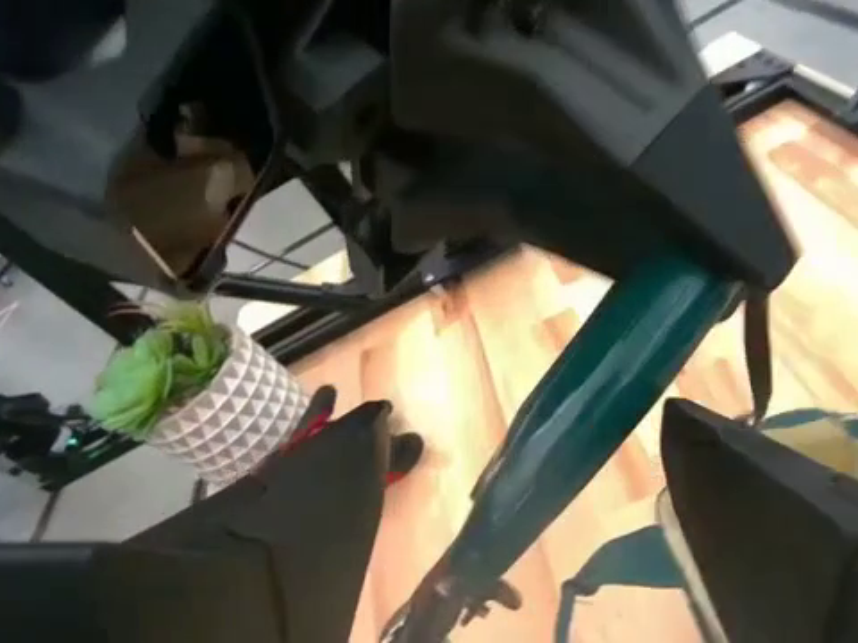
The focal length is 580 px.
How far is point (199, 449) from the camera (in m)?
0.513
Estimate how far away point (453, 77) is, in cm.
9.2
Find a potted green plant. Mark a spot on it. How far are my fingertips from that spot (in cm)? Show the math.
Where the fingertips would meet: pixel (530, 422), depth: about 10.9 cm
Potted green plant: pixel (195, 393), depth: about 50.7 cm
Ahead = object depth - fingertip depth = 50.7 - 10.9 = 39.8 cm
Right of the fingertips: about -25.6 cm
Down from the fingertips: about 4.3 cm
Total distance = sqrt(ahead^2 + right^2 + down^2) = sqrt(39.8^2 + (-25.6)^2 + 4.3^2) = 47.5 cm
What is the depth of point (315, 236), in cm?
283.0
